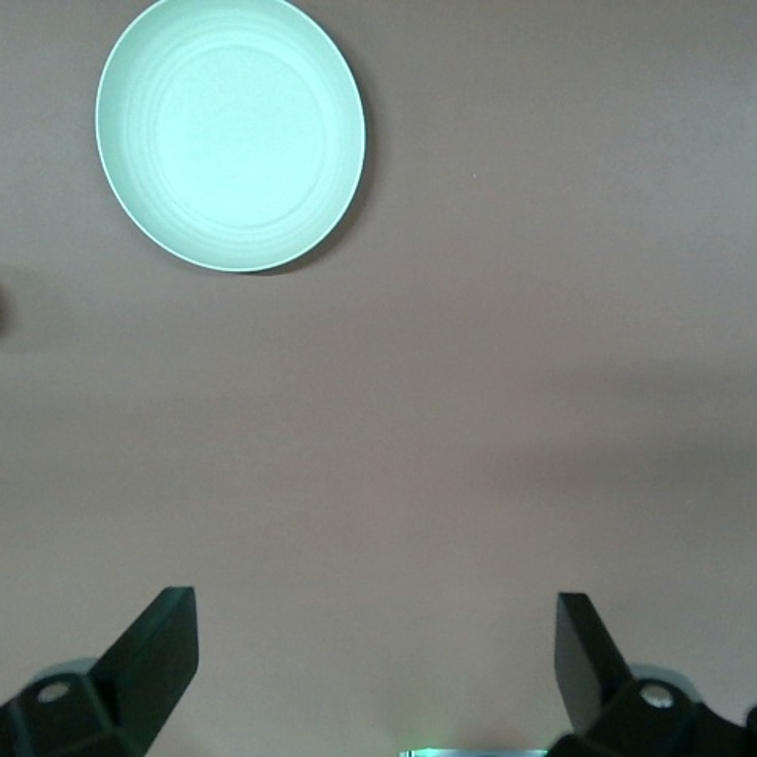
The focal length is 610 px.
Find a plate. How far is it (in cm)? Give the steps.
Position in the image: (231, 122)
Endpoints: (96, 135), (365, 135)
Span in the image = 365 - 96 = 269 px
Physical span: about 22.7 cm
Depth = focal length * physical span / span in the image = 610 * 22.7 / 269 = 51.5 cm
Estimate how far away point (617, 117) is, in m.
0.53
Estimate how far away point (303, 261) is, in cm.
55.7
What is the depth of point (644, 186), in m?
0.54
